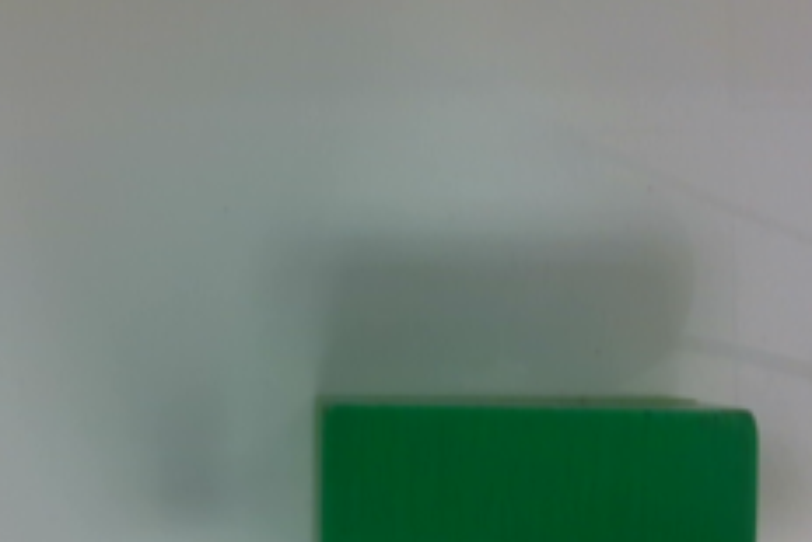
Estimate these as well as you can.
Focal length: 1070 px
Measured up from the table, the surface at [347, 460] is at 3 cm.
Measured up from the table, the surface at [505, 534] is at 3 cm.
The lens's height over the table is 18 cm.
